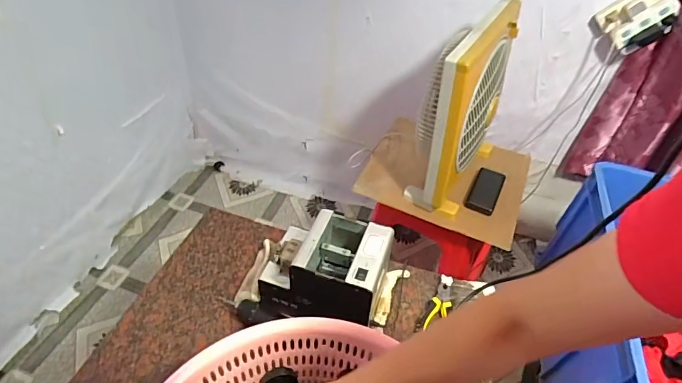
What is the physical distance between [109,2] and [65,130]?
403 millimetres

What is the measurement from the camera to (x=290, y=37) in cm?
119.4

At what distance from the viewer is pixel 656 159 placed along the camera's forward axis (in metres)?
1.179

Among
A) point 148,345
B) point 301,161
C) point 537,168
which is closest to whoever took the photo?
point 148,345

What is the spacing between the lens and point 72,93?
46.15 inches

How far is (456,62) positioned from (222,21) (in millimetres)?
675

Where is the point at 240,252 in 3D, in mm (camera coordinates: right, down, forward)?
(-186, 114, 779)

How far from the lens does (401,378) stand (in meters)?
0.387

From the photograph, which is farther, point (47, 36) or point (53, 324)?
point (53, 324)

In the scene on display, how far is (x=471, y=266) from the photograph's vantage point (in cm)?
123.1

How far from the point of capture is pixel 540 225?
1.598 metres

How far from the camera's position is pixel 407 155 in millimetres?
1246

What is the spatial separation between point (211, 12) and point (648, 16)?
1.116 meters

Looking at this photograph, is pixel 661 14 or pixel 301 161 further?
pixel 301 161

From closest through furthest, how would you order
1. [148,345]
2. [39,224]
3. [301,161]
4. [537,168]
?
[148,345] → [39,224] → [537,168] → [301,161]

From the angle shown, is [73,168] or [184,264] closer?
[184,264]

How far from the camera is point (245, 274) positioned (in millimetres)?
744

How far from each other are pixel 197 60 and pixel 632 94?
4.227 feet

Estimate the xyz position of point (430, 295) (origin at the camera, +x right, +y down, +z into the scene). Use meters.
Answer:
(0.157, 0.183, 0.736)

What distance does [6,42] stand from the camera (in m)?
1.020

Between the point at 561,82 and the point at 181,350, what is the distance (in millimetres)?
1242

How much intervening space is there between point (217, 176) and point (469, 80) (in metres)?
1.262

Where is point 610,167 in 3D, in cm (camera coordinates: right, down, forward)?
(60.9, -5.5, 94.3)
